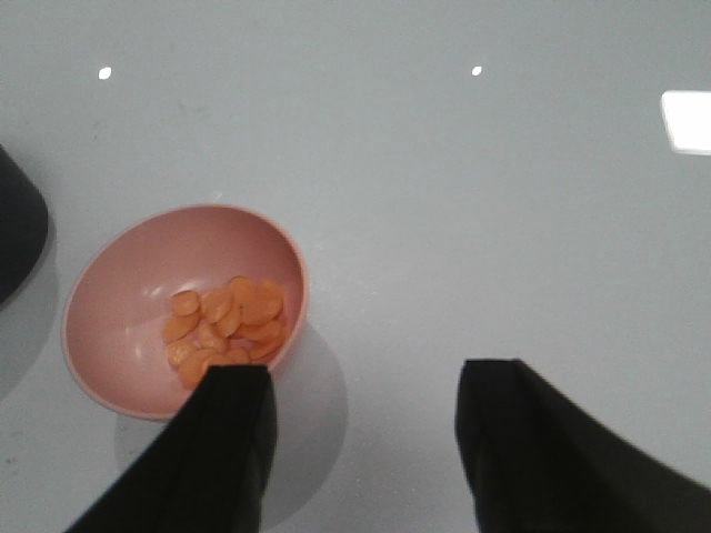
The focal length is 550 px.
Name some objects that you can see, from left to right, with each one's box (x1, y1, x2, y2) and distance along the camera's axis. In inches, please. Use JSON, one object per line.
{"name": "pink bowl", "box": [62, 204, 308, 420], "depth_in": 12.4}
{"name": "orange carrot slice", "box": [162, 312, 200, 343], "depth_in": 13.0}
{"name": "orange carrot slice", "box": [166, 339, 198, 369], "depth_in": 12.7}
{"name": "orange carrot slice", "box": [170, 290, 200, 316], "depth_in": 13.2}
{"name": "orange carrot slice", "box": [178, 349, 219, 390], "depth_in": 12.3}
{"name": "orange carrot slice", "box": [198, 322, 230, 353], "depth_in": 12.8}
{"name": "orange carrot slice", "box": [201, 288, 232, 323], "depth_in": 13.2}
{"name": "orange carrot slice", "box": [202, 353, 233, 372], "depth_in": 12.3}
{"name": "orange carrot slice", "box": [216, 300, 242, 338], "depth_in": 12.7}
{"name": "orange carrot slice", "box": [226, 346, 251, 364], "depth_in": 12.4}
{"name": "orange carrot slice", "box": [228, 276, 257, 306], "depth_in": 13.3}
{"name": "orange carrot slice", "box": [238, 320, 282, 343], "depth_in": 12.5}
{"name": "orange carrot slice", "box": [242, 280, 283, 325], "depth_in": 12.9}
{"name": "orange carrot slice", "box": [250, 326, 287, 363], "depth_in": 12.5}

